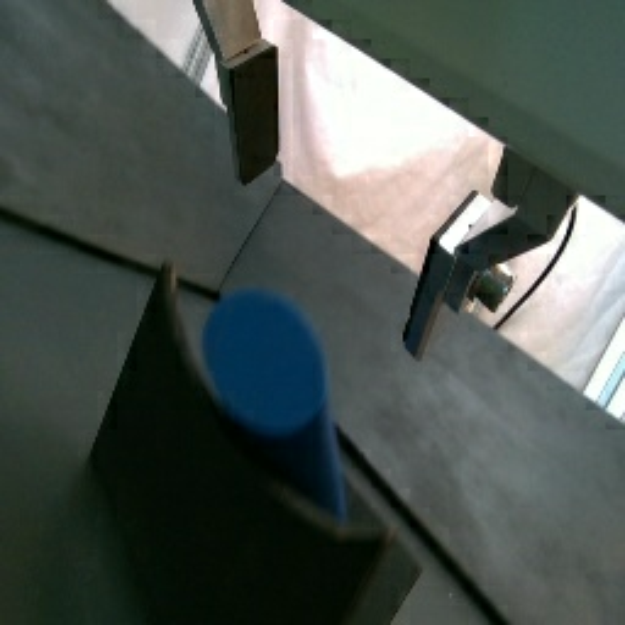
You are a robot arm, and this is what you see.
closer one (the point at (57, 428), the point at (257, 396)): The point at (257, 396).
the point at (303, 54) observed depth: 72.2 centimeters.
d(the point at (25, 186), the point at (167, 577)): 28.4 centimeters.
